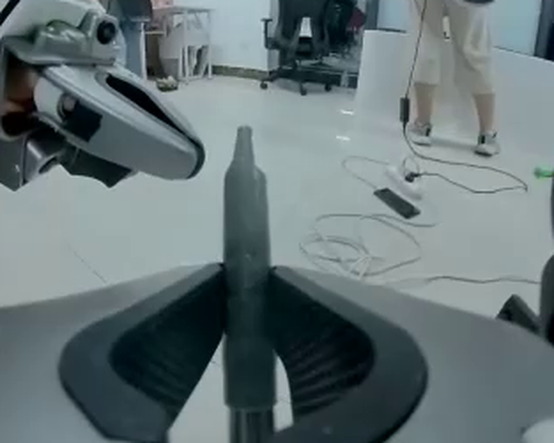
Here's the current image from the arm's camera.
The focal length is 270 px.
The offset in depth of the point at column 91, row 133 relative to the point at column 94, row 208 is -62.1 cm.
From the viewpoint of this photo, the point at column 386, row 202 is 89.7 cm away.
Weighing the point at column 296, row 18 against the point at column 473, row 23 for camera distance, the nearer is the point at column 473, row 23.
